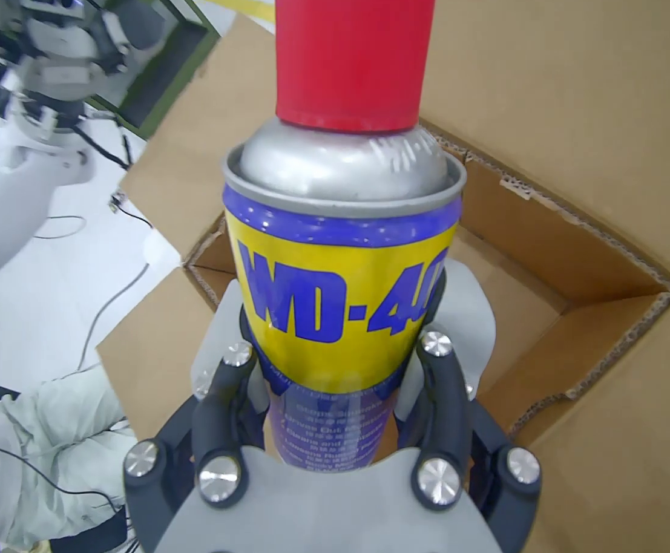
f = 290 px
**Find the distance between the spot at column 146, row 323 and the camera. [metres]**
about 0.27 metres

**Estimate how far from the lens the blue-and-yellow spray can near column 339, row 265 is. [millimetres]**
about 63 millimetres

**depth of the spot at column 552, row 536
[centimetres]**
about 14 centimetres

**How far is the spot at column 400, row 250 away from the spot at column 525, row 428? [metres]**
about 0.19 metres

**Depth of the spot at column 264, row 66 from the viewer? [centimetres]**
about 27 centimetres

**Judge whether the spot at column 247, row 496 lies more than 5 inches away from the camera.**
no

